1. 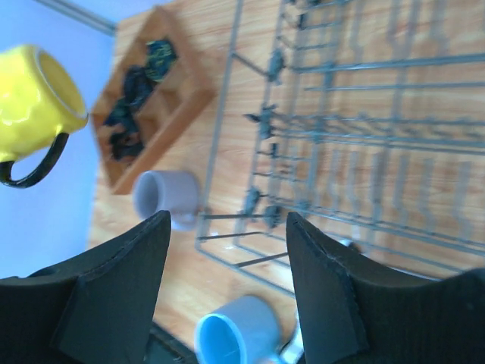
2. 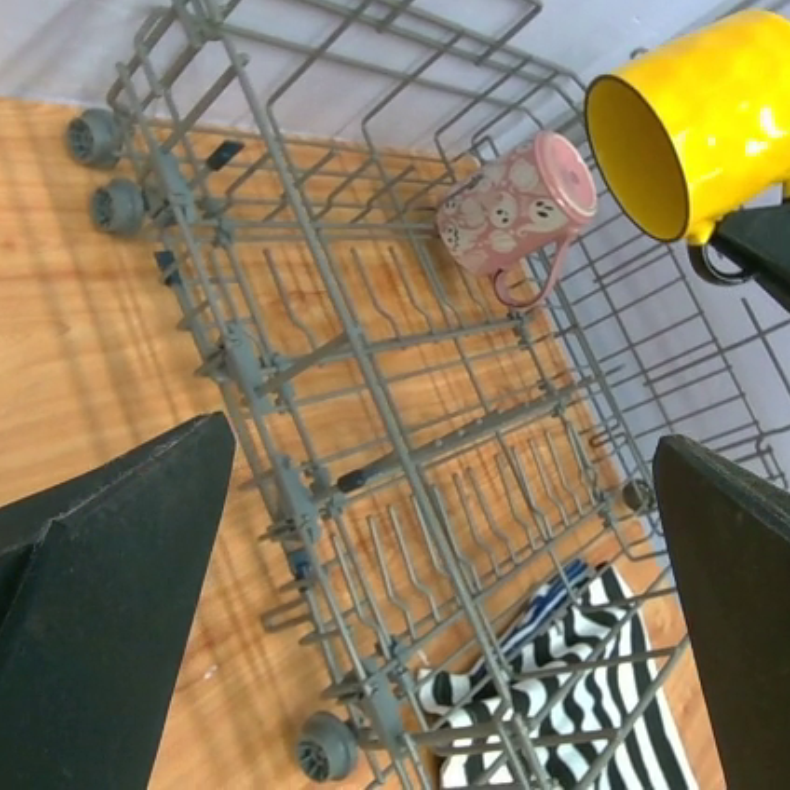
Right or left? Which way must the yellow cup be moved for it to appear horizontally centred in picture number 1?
Right
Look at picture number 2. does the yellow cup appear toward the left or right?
Right
